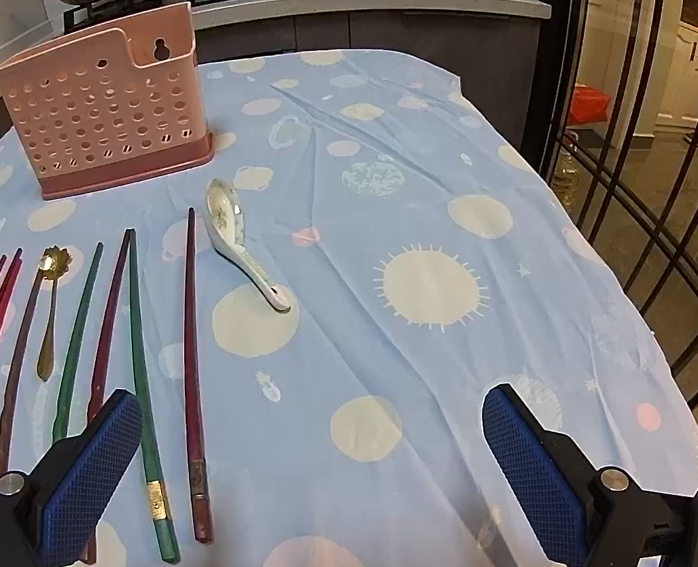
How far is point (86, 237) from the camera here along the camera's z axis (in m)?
0.29

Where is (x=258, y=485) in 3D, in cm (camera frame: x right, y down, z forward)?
(-3.9, 9.2, 17.3)

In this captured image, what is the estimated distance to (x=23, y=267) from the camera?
10.56 inches

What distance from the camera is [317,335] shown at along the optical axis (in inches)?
9.13

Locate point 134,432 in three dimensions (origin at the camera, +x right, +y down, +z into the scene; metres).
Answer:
(-0.058, 0.042, 0.101)

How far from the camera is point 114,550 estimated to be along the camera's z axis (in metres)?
0.14

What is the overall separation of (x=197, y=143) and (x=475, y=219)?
24.9 cm

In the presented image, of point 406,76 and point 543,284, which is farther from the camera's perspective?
point 406,76

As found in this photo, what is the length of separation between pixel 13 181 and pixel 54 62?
0.20 m

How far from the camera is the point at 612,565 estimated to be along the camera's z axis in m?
0.05

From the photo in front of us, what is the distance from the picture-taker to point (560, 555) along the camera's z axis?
0.212 ft

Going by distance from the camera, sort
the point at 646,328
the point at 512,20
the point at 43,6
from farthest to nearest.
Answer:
the point at 43,6 > the point at 512,20 > the point at 646,328

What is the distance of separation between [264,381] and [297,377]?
1.7 centimetres

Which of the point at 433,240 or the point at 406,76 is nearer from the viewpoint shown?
the point at 433,240

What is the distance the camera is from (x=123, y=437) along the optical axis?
9.3cm

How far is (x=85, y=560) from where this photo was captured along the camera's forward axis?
135 millimetres

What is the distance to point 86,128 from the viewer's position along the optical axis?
0.977 feet

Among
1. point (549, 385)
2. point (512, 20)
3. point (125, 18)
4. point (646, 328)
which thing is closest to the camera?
point (549, 385)

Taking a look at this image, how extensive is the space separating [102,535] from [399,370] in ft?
0.56

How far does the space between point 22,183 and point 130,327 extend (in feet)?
0.98

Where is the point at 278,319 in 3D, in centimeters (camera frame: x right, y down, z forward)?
(-4.0, 2.1, 23.9)

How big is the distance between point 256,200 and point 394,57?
1.292ft
